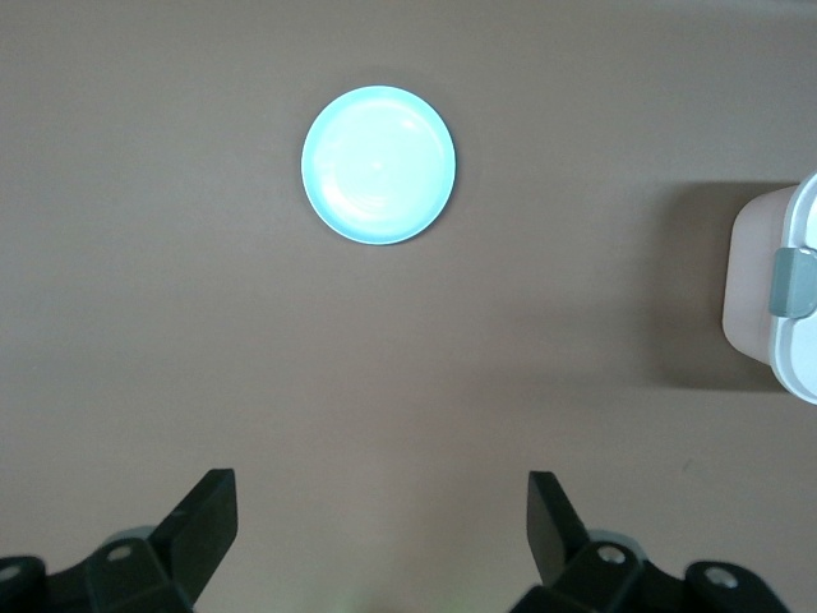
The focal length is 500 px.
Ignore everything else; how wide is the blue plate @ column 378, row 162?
About 18.5 centimeters
